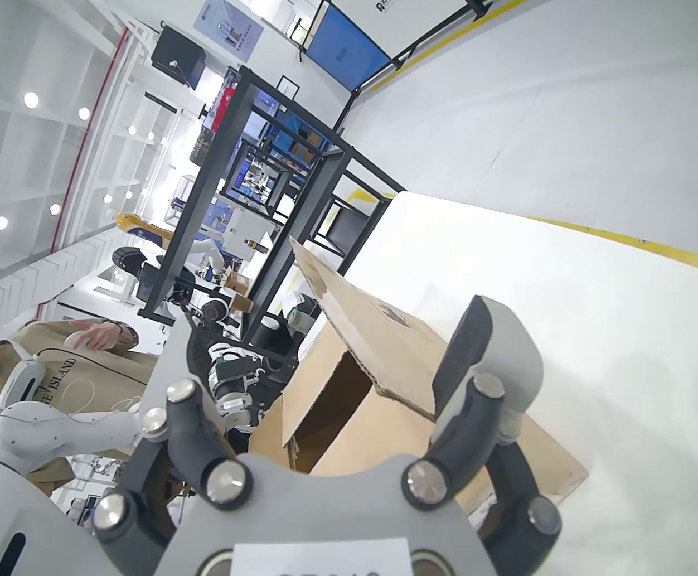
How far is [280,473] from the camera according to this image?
0.062 meters

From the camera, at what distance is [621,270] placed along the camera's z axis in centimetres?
27.1

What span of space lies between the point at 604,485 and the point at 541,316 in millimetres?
170

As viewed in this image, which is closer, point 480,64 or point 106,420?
point 106,420

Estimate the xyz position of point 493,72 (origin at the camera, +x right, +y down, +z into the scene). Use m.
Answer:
(0.902, -1.338, 1.619)

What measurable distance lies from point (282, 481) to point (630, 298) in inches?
13.86

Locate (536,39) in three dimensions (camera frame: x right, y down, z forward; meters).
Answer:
(1.047, -1.382, 1.397)

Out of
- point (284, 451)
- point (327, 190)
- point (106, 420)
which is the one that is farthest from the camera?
point (327, 190)

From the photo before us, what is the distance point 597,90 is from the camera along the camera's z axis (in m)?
0.994

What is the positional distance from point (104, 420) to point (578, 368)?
2.996 ft

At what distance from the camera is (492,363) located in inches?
2.93

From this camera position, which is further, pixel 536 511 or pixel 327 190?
pixel 327 190

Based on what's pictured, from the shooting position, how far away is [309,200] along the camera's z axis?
3.438 feet

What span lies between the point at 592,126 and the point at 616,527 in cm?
131.3

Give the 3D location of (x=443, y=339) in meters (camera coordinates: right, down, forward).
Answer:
(0.148, 0.087, 0.430)

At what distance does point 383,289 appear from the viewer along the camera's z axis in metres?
0.627

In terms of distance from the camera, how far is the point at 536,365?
76mm

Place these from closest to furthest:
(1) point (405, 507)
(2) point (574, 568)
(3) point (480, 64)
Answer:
1. (1) point (405, 507)
2. (2) point (574, 568)
3. (3) point (480, 64)

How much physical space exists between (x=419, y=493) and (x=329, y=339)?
0.356 metres

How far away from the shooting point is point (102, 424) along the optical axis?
1.956 ft

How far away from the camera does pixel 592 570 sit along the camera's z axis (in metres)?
0.198

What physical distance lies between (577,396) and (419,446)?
0.598ft

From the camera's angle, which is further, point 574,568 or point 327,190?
point 327,190
